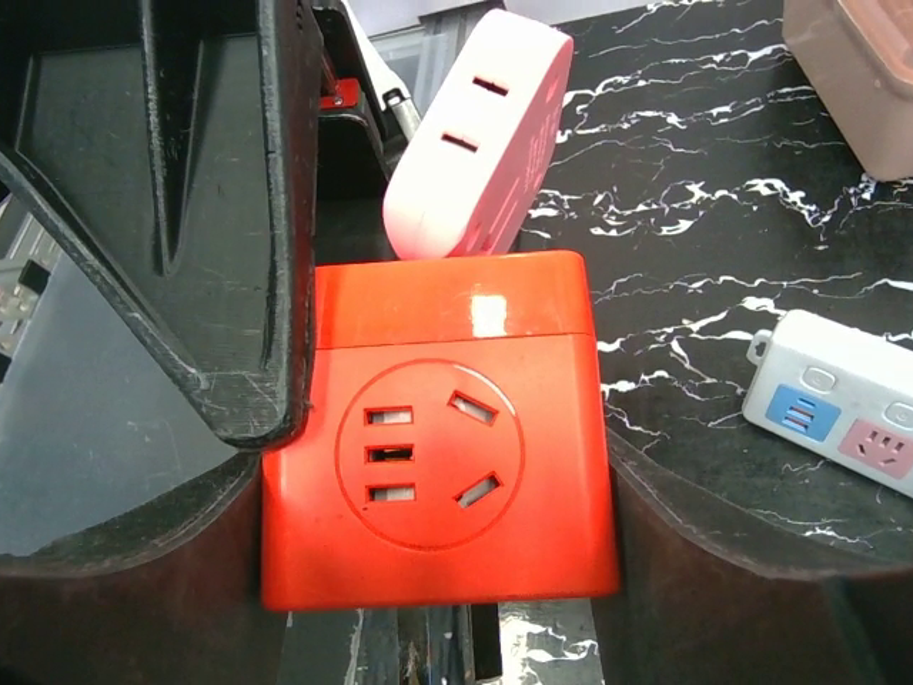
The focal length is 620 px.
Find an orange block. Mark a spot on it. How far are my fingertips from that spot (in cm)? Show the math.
Where the fingertips would meet: at (442, 428), depth ≈ 14.9 cm
Orange block: at (438, 500), depth ≈ 10.2 cm
Ahead = object depth − fingertip depth = 10.2 − 14.9 = -4.7 cm
Right of the fingertips ≈ 0.0 cm
Down from the fingertips ≈ 0.6 cm
Straight-line distance = √(ahead² + right² + down²) = √((-4.7)² + 0.0² + 0.6²) = 4.7 cm
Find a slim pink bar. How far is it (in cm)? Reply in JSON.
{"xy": [477, 157], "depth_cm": 11.1}
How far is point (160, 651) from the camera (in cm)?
6.8
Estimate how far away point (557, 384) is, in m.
0.105
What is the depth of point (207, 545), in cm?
8.1
